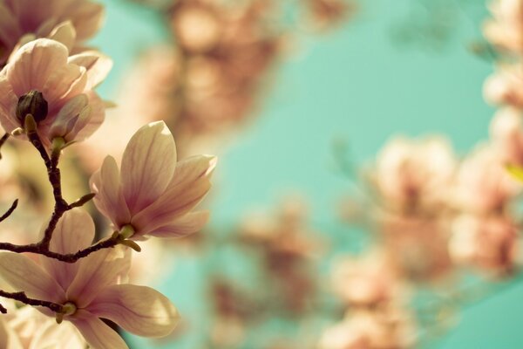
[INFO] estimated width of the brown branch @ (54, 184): 6 millimetres.
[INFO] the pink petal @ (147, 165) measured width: 33 millimetres.
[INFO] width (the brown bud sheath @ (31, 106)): 19 millimetres.
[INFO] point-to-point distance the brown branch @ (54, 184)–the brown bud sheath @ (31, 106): 51 millimetres.
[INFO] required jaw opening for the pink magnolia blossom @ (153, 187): 75 millimetres.
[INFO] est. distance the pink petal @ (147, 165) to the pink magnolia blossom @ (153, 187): 15 millimetres.
